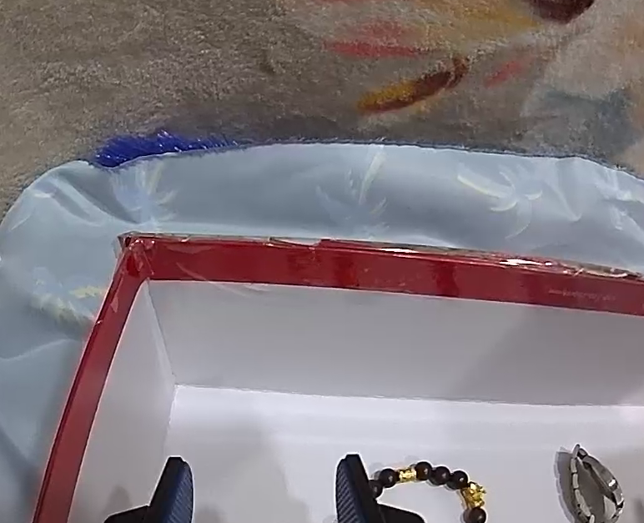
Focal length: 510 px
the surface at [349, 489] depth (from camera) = 9.9 cm.
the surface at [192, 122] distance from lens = 24.6 cm.
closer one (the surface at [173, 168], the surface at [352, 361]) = The surface at [352, 361].
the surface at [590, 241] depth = 26.8 cm.
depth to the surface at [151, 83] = 22.4 cm.
